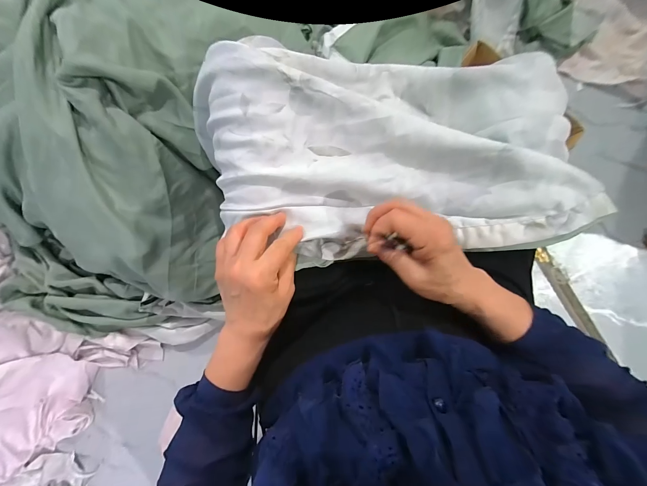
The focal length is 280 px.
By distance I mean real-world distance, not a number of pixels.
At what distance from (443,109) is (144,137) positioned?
1.622 feet

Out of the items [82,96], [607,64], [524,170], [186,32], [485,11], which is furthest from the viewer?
[607,64]

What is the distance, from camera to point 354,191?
1.131 feet

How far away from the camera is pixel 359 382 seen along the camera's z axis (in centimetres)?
21.9

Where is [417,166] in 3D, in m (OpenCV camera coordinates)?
(0.119, -0.097, 0.353)

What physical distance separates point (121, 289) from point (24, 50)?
1.825 feet

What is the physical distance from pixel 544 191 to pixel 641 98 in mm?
803

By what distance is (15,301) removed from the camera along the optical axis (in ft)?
2.55

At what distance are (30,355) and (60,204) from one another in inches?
22.98

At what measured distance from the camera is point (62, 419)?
85.8cm

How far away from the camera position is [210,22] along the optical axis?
521mm

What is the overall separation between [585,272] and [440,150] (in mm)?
770

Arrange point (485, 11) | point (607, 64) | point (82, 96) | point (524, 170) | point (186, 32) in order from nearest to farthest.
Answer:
point (524, 170) < point (82, 96) < point (186, 32) < point (485, 11) < point (607, 64)

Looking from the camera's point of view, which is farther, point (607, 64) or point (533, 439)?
point (607, 64)

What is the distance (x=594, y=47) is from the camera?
2.377ft

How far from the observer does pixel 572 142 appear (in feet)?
2.03

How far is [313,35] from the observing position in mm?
704

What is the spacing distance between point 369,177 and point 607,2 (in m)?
0.91

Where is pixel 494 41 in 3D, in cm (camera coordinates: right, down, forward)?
(43.7, -51.2, 71.1)

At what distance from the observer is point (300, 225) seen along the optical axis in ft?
1.10

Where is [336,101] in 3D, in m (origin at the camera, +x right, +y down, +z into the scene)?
(0.016, -0.165, 0.327)

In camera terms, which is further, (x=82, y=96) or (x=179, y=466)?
(x=82, y=96)
